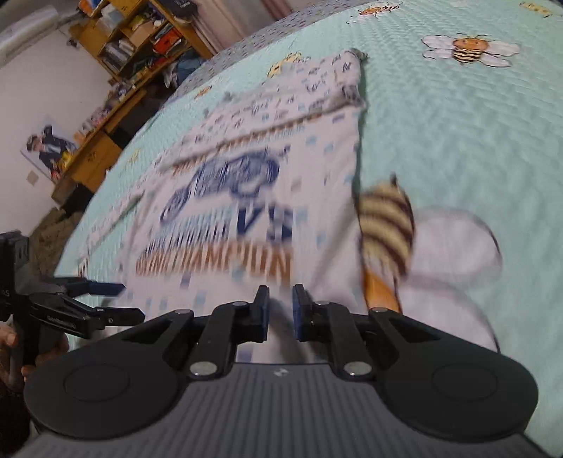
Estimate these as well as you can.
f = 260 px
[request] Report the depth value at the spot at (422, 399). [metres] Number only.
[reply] 0.040
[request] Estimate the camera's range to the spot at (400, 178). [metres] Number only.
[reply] 0.160
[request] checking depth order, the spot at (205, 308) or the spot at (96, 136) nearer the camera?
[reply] spot at (205, 308)
